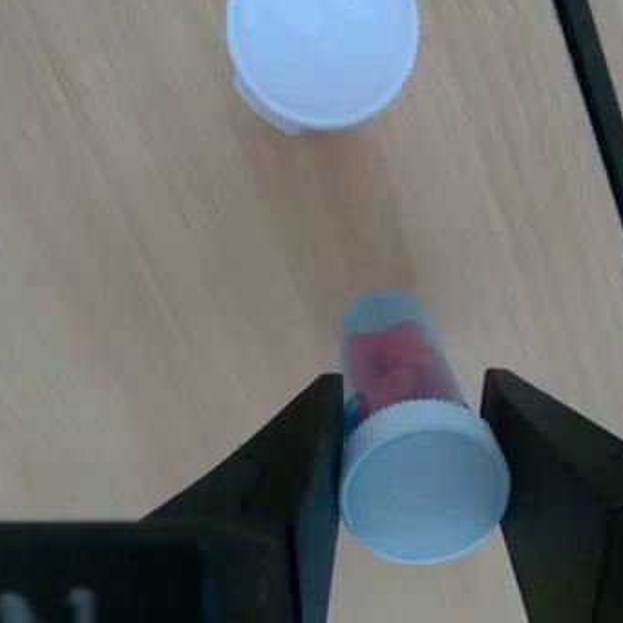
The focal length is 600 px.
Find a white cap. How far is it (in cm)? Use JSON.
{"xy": [426, 474], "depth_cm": 8.5}
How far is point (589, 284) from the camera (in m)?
0.158
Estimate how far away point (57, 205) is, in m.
0.140
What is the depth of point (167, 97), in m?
0.137
